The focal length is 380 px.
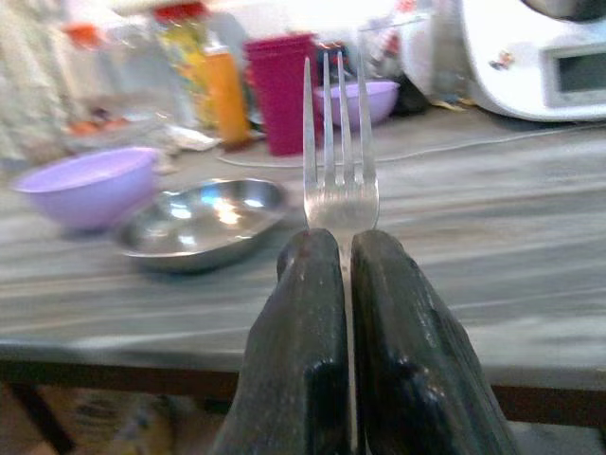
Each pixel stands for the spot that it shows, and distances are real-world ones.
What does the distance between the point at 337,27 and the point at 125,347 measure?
2.391 feet

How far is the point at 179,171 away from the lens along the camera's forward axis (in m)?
0.630

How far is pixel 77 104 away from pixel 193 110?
1.075 feet

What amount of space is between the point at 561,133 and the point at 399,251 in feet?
1.926

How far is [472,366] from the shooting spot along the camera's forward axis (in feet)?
0.197

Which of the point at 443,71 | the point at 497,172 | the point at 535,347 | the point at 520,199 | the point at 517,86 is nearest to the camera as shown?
the point at 535,347

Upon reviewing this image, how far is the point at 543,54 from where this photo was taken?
1.665 ft

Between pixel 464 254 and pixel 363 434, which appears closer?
pixel 363 434

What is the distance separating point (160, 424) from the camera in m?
0.886

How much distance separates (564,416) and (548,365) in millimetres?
29

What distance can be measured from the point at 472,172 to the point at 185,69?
627 millimetres

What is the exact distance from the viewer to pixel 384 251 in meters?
0.078

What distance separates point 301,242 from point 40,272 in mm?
376

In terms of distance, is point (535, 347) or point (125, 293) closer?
point (535, 347)

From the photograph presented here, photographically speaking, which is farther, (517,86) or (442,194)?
(517,86)

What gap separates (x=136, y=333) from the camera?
0.866 ft

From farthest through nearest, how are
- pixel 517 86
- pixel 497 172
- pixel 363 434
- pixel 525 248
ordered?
1. pixel 517 86
2. pixel 497 172
3. pixel 525 248
4. pixel 363 434

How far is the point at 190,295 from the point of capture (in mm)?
296

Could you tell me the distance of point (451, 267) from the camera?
0.286 meters

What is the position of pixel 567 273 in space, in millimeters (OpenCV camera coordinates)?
(180, 37, 262)

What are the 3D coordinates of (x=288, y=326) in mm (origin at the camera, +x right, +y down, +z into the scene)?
(-2, 17, 62)

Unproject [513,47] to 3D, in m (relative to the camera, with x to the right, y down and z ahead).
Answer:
(0.287, -0.234, 0.524)

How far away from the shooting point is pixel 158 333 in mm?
260
